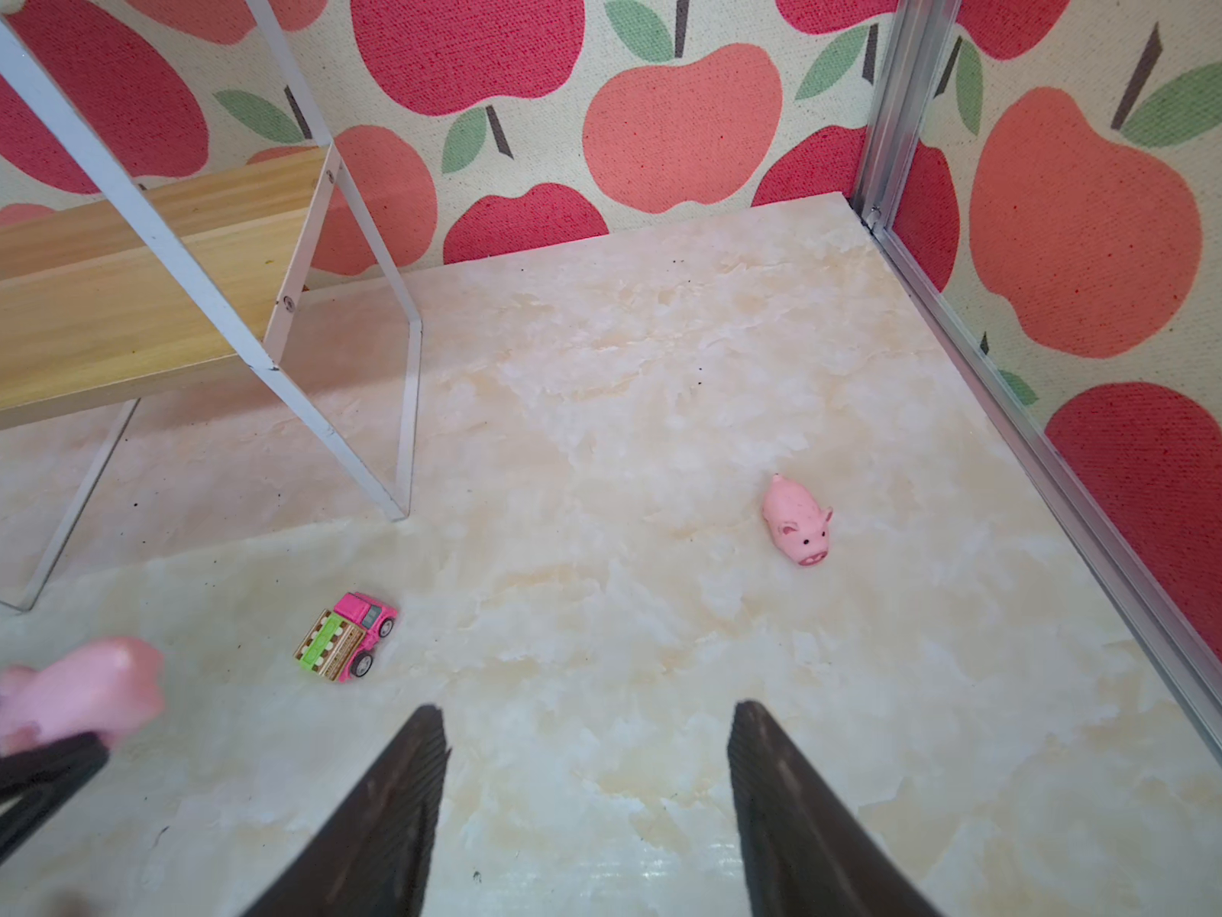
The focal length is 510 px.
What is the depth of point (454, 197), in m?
0.52
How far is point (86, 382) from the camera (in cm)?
24.2
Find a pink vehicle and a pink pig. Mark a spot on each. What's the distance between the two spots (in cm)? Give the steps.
Pink vehicle: at (337, 651), depth ~ 28.5 cm
Pink pig: at (795, 517), depth ~ 29.5 cm
Difference across the image ~ 26.8 cm
Depth difference = 29.5 - 28.5 = 1.0 cm
Straight-line distance = sqrt(difference across the image**2 + depth difference**2) = sqrt(26.8**2 + 1.0**2) = 26.8 cm
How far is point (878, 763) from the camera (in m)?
0.25
